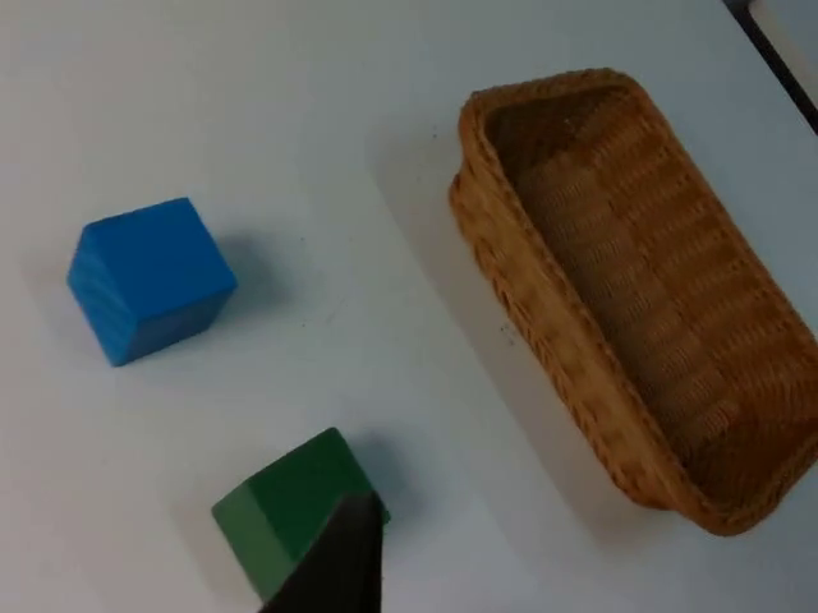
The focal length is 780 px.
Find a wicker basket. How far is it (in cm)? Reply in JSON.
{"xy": [626, 282], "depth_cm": 56.2}
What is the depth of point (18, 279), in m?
0.364
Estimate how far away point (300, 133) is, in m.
0.488
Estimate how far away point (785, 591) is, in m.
0.508
